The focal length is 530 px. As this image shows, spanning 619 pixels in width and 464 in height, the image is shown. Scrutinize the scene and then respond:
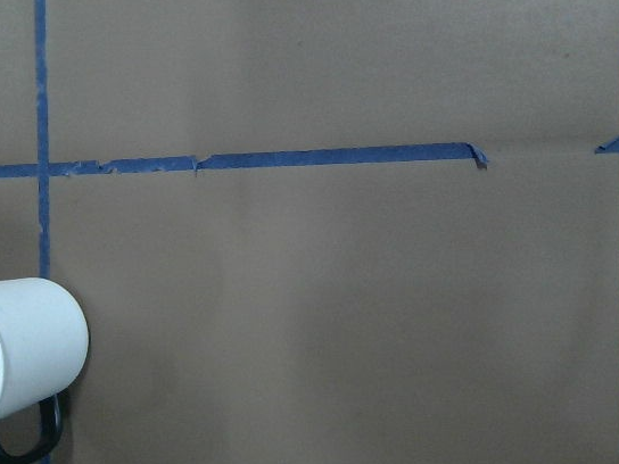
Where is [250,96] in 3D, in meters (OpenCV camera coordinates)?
(-0.039, -0.091, 0.352)

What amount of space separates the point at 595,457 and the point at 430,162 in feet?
0.642

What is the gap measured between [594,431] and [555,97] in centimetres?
19.4

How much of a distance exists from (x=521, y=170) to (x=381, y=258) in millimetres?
98

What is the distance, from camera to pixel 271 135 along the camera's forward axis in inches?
13.74

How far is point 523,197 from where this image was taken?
310 mm

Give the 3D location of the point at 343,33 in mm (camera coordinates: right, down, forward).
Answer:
(21, -127, 336)

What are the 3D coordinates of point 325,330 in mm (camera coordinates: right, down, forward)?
(11, 64, 341)

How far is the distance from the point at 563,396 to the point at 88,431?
0.325 metres

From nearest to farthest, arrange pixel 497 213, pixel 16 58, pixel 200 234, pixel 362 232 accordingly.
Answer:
1. pixel 497 213
2. pixel 362 232
3. pixel 200 234
4. pixel 16 58

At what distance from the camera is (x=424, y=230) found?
1.066 ft

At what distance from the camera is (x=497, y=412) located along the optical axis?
1.033ft

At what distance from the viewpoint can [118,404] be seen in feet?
1.246

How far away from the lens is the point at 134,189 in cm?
37.5

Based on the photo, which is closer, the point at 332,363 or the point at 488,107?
the point at 488,107

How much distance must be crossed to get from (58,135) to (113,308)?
13.5 centimetres

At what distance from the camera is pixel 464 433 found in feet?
1.049

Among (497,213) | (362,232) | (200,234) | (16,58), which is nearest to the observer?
(497,213)

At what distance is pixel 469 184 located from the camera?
318 mm

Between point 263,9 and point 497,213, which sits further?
point 263,9

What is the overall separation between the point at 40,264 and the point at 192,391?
15.3 centimetres

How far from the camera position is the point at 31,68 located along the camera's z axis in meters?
0.396
